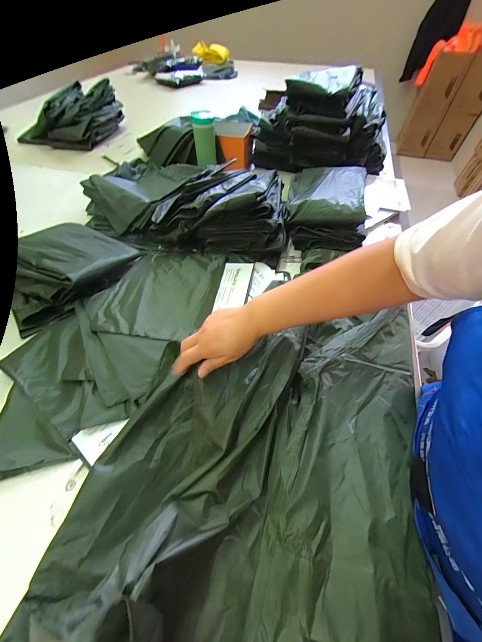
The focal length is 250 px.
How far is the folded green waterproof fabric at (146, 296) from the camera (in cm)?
55.7
